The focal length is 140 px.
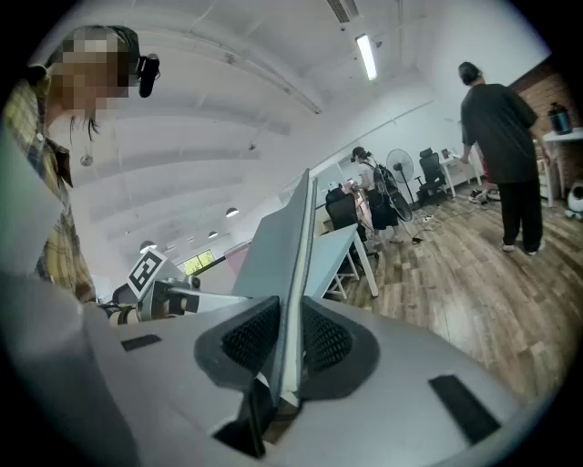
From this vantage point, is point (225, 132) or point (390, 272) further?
point (225, 132)

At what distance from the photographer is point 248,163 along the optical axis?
4390 mm

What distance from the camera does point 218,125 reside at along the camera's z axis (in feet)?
7.804

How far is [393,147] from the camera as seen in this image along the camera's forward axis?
2558 millimetres

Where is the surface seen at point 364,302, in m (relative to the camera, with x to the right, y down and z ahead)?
(0.692, 0.698, 1.138)

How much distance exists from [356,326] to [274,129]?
433.6cm

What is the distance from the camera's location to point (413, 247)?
1.456 m

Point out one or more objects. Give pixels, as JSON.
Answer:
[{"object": "notebook", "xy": [290, 273]}]

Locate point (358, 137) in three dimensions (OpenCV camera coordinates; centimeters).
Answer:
(168.7, -237.0, 293.3)

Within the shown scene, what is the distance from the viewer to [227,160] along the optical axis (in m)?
3.650

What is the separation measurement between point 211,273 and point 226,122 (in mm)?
3025

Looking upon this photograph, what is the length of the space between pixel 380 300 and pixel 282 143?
4.618 m

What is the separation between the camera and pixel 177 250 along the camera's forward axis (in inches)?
189.19

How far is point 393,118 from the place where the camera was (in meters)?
2.261

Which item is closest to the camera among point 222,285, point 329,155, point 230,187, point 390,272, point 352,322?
point 352,322

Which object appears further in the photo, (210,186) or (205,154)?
(210,186)

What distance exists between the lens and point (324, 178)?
5154 mm

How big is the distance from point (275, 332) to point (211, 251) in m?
6.991
